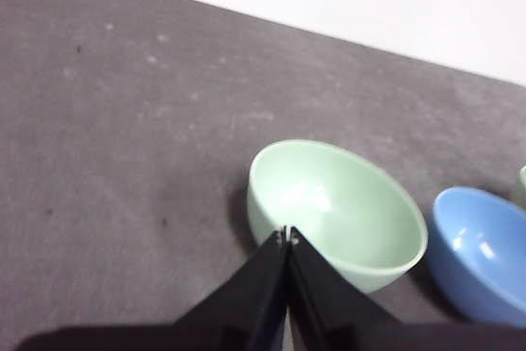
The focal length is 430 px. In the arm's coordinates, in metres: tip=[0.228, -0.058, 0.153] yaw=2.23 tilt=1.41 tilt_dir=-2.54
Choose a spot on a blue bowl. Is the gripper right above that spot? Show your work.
Blue bowl: at (498, 263)
Where the gripper would land: below the image
Gap right in the image ~ 0.250 m
Gap up in the image ~ 0.206 m
Image right, in the arm's axes = (cos(yaw), sin(yaw)) = (cos(2.23), sin(2.23)) = (-0.612, 0.790)
Image up, in the arm's axes = (-sin(yaw), cos(yaw)) = (-0.790, -0.612)
Move = gap right * image right + gap up * image up = 0.250 * (-0.612, 0.790) + 0.206 * (-0.790, -0.612) = (-0.316, 0.071) m
Goal = tip + move = (0.228, -0.058) + (-0.316, 0.071) = (-0.088, 0.013) m
Distance to move = sqrt((-0.316)**2 + 0.071**2) = 0.324 m
Lined up (within 0.02 m)? 0.324 >= 0.02, so no
